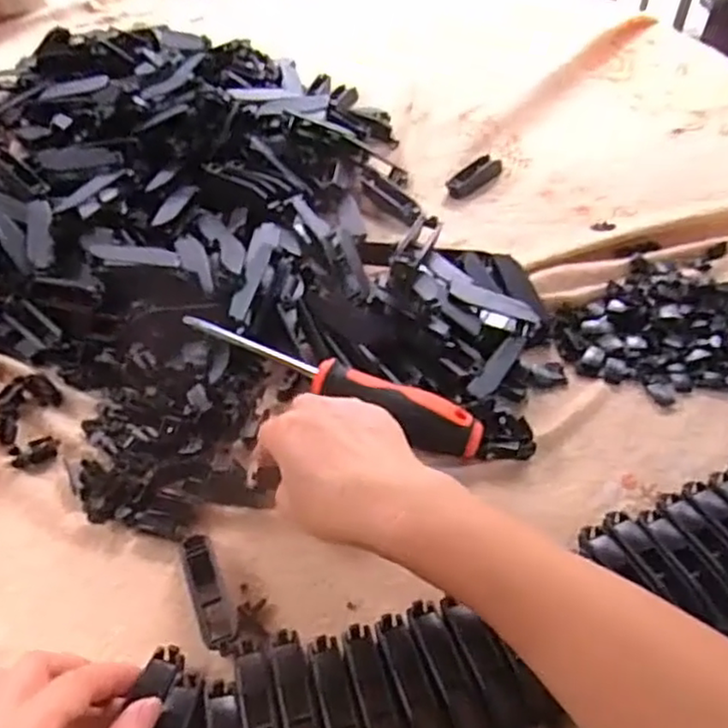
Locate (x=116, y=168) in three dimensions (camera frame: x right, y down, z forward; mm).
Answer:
(-199, -158, 541)

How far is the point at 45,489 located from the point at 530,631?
11.55 inches

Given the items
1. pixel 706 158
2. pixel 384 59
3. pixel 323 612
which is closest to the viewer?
pixel 323 612

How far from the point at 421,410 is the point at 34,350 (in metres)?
0.27

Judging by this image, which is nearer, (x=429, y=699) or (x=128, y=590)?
(x=429, y=699)

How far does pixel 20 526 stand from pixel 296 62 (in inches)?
22.36

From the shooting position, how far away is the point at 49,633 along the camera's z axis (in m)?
0.35

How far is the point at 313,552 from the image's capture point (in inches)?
14.89

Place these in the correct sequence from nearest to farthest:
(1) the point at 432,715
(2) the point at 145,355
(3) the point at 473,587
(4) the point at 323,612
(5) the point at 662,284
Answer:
(3) the point at 473,587, (1) the point at 432,715, (4) the point at 323,612, (2) the point at 145,355, (5) the point at 662,284

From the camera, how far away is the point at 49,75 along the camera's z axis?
666mm

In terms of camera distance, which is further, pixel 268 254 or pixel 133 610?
pixel 268 254

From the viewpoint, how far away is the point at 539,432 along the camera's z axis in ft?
1.40

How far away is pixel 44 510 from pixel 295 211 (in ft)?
0.95

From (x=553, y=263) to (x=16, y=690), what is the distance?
0.45 metres

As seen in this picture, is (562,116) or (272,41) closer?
(562,116)

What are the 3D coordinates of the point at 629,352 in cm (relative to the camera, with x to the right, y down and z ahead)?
(18.5, -0.8, 46.2)

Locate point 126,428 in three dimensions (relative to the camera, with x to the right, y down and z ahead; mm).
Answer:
(-149, 41, 417)

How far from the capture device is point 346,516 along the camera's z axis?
11.90 inches

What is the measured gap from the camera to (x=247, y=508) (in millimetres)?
389

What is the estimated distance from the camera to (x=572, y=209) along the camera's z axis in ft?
1.89

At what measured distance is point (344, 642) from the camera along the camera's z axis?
0.33m

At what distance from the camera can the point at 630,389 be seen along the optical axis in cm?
44.5

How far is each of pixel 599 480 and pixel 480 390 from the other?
92mm
